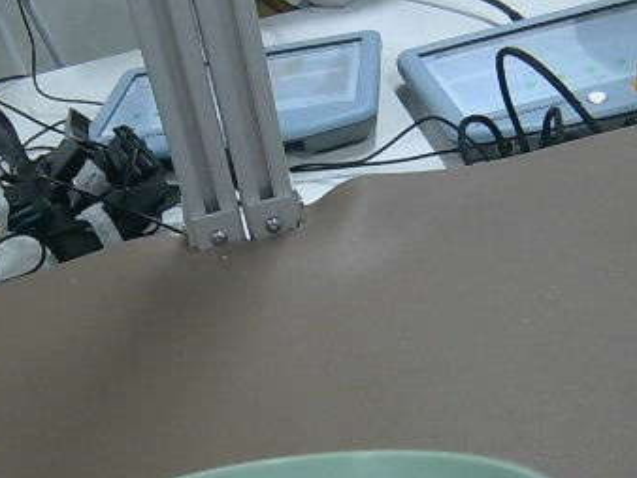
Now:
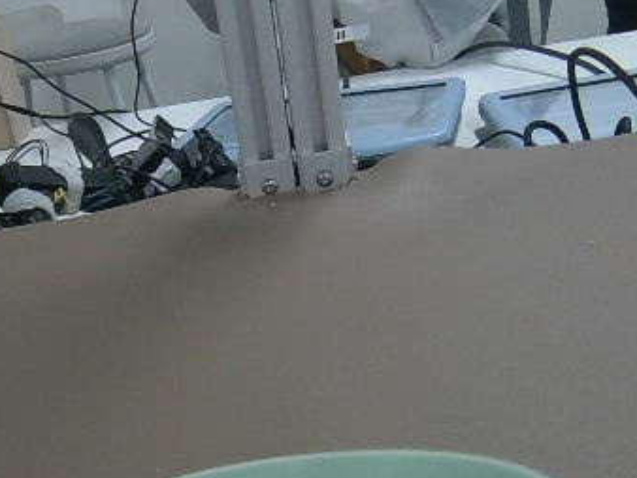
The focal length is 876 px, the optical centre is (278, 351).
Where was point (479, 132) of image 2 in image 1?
[402, 94]
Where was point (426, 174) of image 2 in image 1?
[373, 207]
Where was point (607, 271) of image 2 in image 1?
[567, 334]
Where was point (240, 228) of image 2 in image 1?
[195, 289]
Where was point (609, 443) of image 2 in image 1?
out of view
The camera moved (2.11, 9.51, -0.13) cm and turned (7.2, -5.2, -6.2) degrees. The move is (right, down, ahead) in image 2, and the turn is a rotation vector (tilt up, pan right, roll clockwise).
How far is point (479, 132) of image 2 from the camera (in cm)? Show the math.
Same point in image 1: (402, 94)
Lens distortion: small
Corrected for the turn = (402, 94) rotated by (-7.2, 5.2, 6.2) degrees = (501, 225)
Disparity in y = 225 - 132 = 93 px
Pixels from centre = 225 - 351 = -126 px
Depth = (focal length · move down - pixels from centre · move ahead) / disparity = (876 · 9.51 - (-126) · (-0.13)) / 93 = (8330.76 - 16.38) / 93 = 8314.38 / 93 = 89.4 cm
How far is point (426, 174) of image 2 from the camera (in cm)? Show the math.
Same point in image 1: (373, 207)
Lens distortion: small
Corrected for the turn = (373, 207) rotated by (-7.2, 5.2, 6.2) degrees = (462, 332)
Disparity in y = 332 - 174 = 158 px
Pixels from centre = 332 - 351 = -19 px
Depth = (focal length · move down - pixels from centre · move ahead) / disparity = (876 · 9.51 - (-19) · (-0.13)) / 158 = (8330.76 - 2.47) / 158 = 8328.29 / 158 = 52.7 cm
